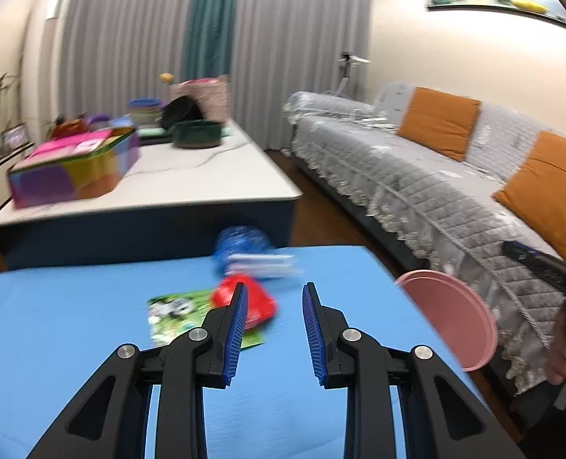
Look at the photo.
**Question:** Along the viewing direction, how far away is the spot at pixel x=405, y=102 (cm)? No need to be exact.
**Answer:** 140 cm.

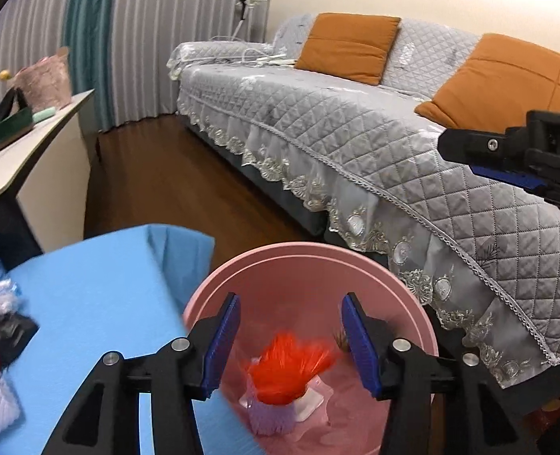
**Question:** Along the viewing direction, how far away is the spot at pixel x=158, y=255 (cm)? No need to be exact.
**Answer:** 25 cm.

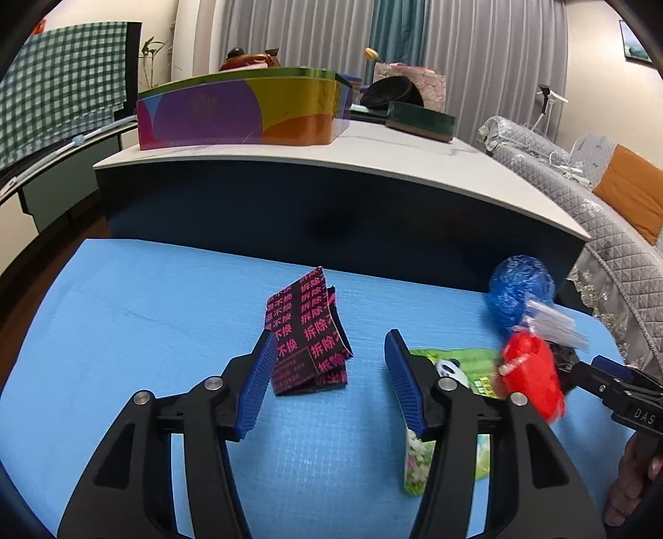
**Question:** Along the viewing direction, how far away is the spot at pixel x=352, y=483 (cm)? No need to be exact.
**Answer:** 10 cm.

